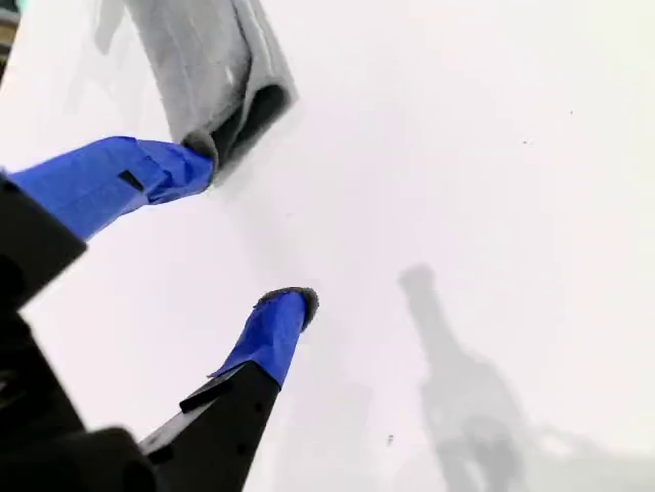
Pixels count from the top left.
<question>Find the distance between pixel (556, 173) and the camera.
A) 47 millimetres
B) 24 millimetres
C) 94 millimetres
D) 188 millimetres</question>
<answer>D</answer>
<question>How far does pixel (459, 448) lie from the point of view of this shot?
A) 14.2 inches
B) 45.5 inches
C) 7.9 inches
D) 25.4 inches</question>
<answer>C</answer>
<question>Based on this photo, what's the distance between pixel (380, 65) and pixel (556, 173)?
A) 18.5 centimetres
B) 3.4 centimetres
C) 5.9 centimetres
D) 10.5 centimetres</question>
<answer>D</answer>
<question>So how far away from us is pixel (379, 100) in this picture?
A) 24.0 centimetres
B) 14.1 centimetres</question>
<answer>A</answer>
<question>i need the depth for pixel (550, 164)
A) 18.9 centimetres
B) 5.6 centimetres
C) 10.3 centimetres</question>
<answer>A</answer>
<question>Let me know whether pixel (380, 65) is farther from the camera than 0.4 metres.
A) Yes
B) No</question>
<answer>B</answer>
